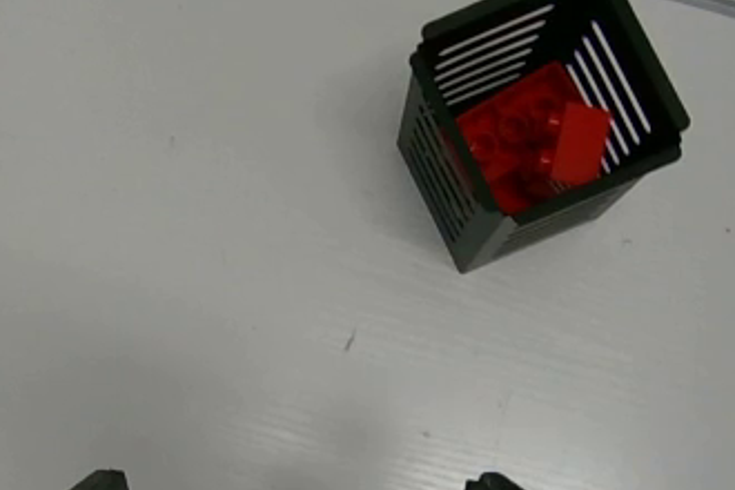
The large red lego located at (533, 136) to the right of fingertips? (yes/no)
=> yes
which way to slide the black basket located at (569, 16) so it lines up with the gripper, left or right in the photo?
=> left
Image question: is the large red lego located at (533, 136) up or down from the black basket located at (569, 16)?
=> down
